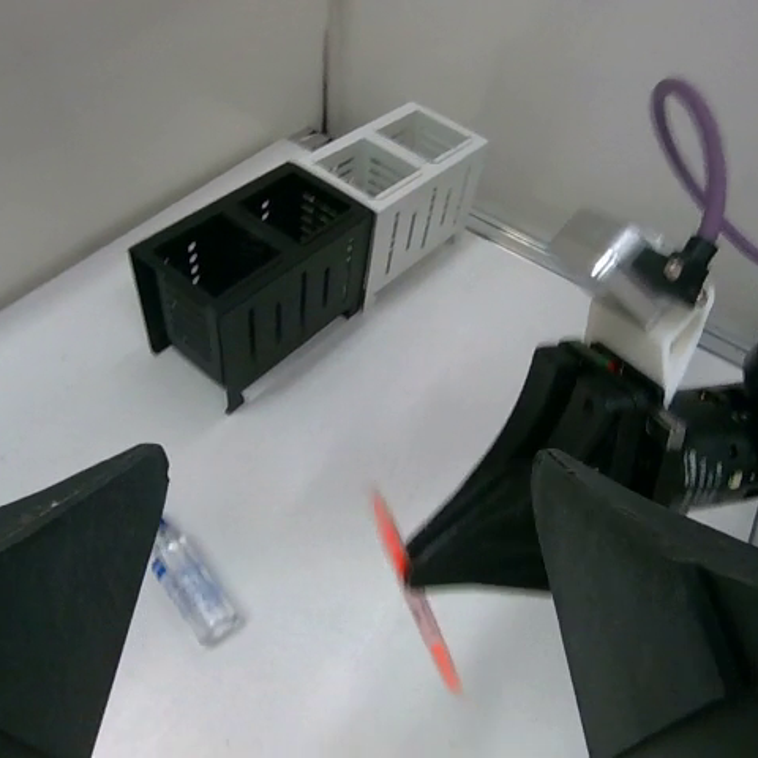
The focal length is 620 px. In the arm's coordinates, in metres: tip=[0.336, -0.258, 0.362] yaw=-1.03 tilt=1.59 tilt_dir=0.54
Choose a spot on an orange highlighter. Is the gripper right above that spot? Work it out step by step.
Orange highlighter: at (417, 604)
Spot straight below the gripper: (305, 744)
Gap right in the image ≈ 0.047 m
Gap up in the image ≈ 0.030 m
Image right, in the arm's axes = (cos(yaw), sin(yaw)) = (cos(-1.03), sin(-1.03)) = (0.515, -0.857)
Image up, in the arm's axes = (-sin(yaw), cos(yaw)) = (0.857, 0.515)
Move = gap right × image right + gap up × image up = 0.047 × (0.515, -0.857) + 0.030 × (0.857, 0.515) = (0.050, -0.025) m
Target = tip + move = (0.336, -0.258) + (0.050, -0.025) = (0.386, -0.283) m
Distance to move = √(0.050² + (-0.025)²) = 0.056 m
Lined up (within 0.02 m)? 0.056 ≥ 0.02, so no
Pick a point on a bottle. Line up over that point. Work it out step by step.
Bottle: at (179, 569)
Spot straight below the gripper: (305, 744)
Gap right in the image ≈ -0.099 m
Gap up in the image ≈ 0.103 m
Image right, in the arm's axes = (cos(yaw), sin(yaw)) = (cos(-1.03), sin(-1.03)) = (0.515, -0.857)
Image up, in the arm's axes = (-sin(yaw), cos(yaw)) = (0.857, 0.515)
Move = gap right × image right + gap up × image up = -0.099 × (0.515, -0.857) + 0.103 × (0.857, 0.515) = (0.037, 0.138) m
Target = tip + move = (0.336, -0.258) + (0.037, 0.138) = (0.373, -0.120) m
Distance to move = √(0.037² + 0.138²) = 0.143 m
Lined up already (within 0.02 m)? 0.143 ≥ 0.02, so no
